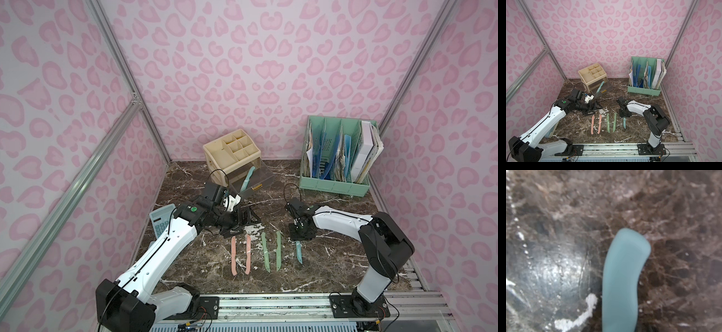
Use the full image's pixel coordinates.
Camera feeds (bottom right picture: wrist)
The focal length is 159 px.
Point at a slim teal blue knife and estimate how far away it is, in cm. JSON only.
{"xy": [623, 274], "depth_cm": 7.3}
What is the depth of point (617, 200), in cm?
7.3
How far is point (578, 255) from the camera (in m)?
0.082
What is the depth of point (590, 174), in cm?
7.0
